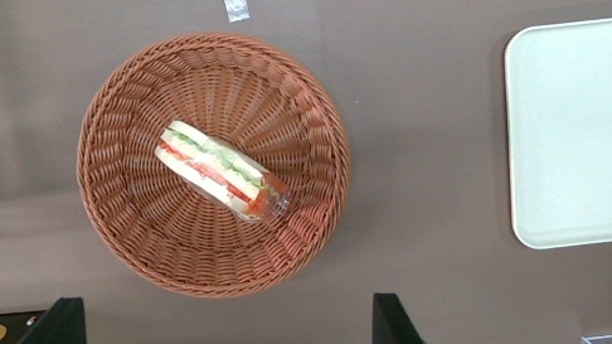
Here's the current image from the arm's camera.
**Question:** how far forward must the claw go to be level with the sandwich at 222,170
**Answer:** 32 centimetres or so.

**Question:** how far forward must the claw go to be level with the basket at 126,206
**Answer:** 40 centimetres or so.

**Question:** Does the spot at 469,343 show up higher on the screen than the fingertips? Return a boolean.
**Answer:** False.

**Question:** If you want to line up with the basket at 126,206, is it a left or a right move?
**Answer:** Left for the basket at 126,206.

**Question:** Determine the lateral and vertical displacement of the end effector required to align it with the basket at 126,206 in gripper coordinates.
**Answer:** The gripper should go 14 centimetres left and 11 centimetres down.

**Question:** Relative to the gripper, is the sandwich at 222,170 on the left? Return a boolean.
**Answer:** true

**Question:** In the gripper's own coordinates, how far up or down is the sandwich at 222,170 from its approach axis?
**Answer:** Go 5 centimetres down.

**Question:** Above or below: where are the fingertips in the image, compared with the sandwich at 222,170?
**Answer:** The fingertips appear below the sandwich at 222,170 in the image.

